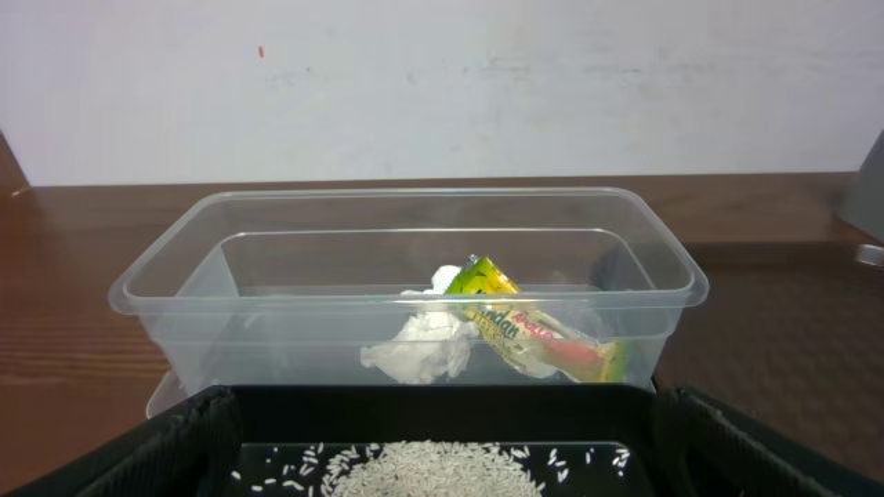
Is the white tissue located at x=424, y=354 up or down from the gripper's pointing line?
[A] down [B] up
A
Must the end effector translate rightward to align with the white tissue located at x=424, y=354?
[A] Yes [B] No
B
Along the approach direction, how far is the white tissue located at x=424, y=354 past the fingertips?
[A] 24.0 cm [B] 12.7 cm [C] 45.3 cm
B
